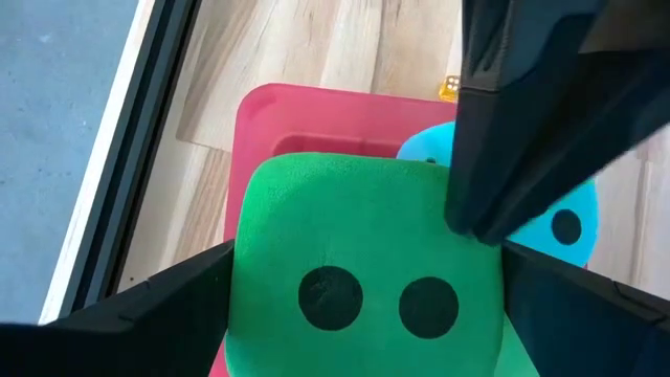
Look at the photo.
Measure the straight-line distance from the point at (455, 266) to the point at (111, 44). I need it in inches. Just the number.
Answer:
52
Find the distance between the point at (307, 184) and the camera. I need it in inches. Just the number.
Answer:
4
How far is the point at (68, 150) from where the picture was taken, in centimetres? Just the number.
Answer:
102
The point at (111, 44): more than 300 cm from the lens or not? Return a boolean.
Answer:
False
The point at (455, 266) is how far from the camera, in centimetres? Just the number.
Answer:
9
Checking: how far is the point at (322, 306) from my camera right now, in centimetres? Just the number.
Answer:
9
